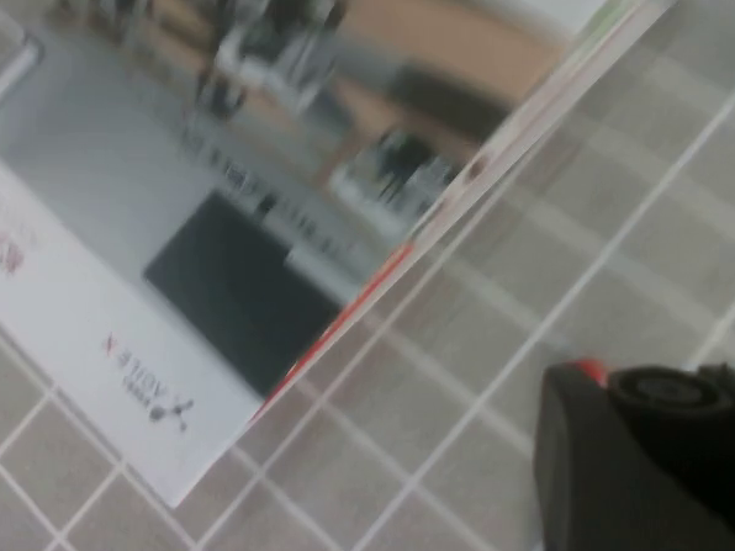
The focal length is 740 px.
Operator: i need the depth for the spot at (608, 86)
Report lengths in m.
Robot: Around 0.309 m
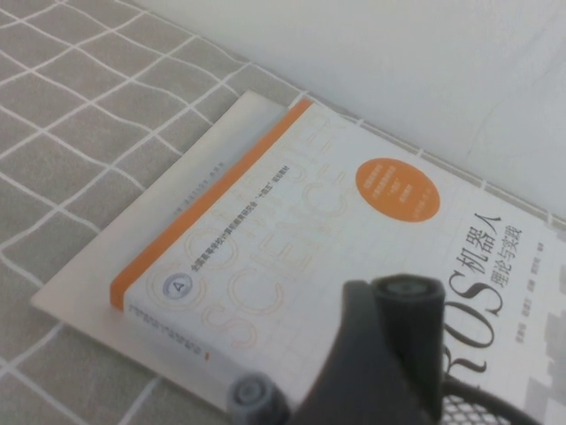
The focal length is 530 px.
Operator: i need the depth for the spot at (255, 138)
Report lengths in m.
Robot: Around 0.346 m
